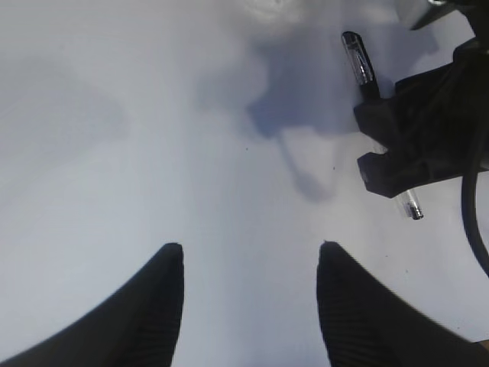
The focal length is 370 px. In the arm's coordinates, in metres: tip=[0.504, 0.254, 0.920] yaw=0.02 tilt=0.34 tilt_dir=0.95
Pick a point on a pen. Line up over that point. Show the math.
Pen: pixel (359, 62)
Where the gripper would land: (205, 197)
Offset right in the image ≈ 0.110 m
Offset up in the image ≈ 0.096 m
Image right, in the arm's axes = (cos(yaw), sin(yaw)) = (cos(0.02), sin(0.02)) = (1.000, 0.020)
Image up, in the arm's axes = (-sin(yaw), cos(yaw)) = (-0.020, 1.000)
Move = offset right * image right + offset up * image up = 0.110 * (1.000, 0.020) + 0.096 * (-0.020, 1.000) = (0.108, 0.098) m
New position = tip + move = (0.504, 0.254) + (0.108, 0.098) = (0.612, 0.352) m
Distance to move = sqrt(0.108^2 + 0.098^2) = 0.146 m
Lined up already (within 0.02 m)? 0.146 >= 0.02, so no
